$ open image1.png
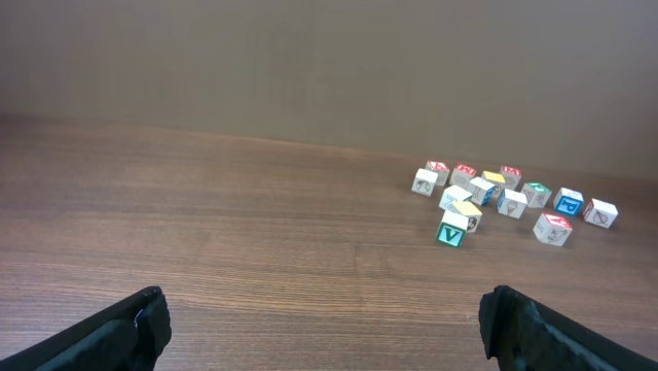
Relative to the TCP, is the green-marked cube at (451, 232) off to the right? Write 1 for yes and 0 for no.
1
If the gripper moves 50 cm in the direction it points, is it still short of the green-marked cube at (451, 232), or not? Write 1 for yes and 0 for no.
0
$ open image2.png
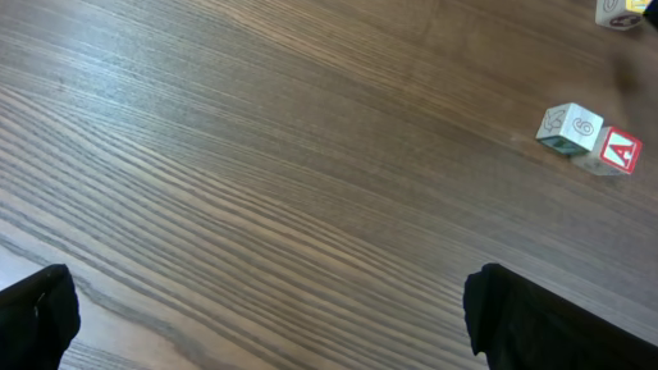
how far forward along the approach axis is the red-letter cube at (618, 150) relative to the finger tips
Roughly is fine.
About 22 cm
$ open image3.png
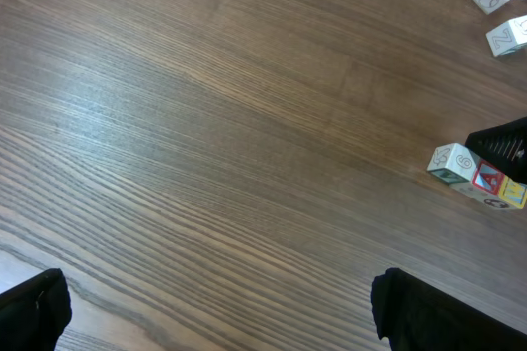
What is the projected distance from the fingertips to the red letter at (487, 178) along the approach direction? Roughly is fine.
About 22 cm
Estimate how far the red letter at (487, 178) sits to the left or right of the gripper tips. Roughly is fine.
Right 27 cm
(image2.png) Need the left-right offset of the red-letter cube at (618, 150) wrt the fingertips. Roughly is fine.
Right 27 cm
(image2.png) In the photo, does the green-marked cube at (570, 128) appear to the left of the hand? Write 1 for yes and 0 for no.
0
